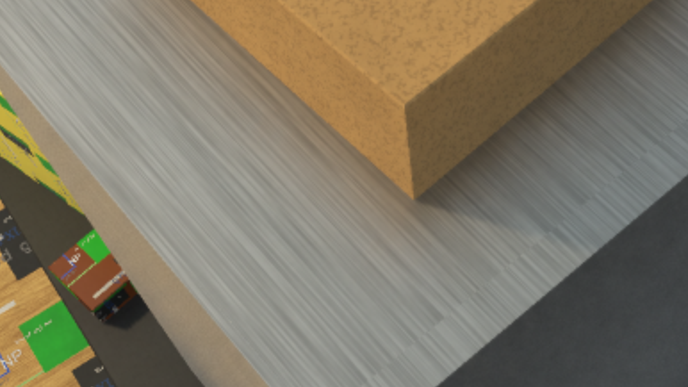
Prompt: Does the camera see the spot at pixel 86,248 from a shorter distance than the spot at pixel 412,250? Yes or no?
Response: No

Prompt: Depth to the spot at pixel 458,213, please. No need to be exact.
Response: 0.36 meters

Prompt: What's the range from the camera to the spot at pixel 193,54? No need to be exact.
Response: 0.41 meters

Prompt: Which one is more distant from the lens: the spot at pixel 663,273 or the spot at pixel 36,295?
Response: The spot at pixel 36,295

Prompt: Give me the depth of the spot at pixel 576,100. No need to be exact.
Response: 0.38 meters

